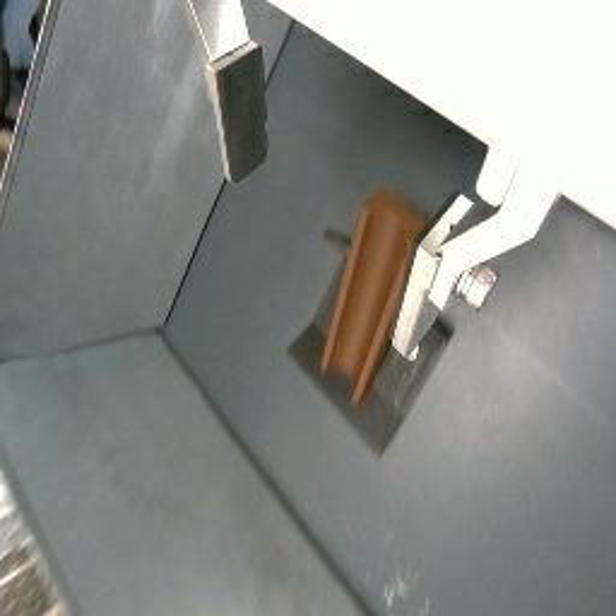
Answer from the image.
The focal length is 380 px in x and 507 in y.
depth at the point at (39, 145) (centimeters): 40.8
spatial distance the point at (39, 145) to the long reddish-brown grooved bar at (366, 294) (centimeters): 37.7
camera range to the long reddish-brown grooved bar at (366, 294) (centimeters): 30.9
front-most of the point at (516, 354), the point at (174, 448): point at (516, 354)
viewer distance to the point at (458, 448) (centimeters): 34.7
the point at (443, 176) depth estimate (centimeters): 35.0
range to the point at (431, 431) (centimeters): 35.7
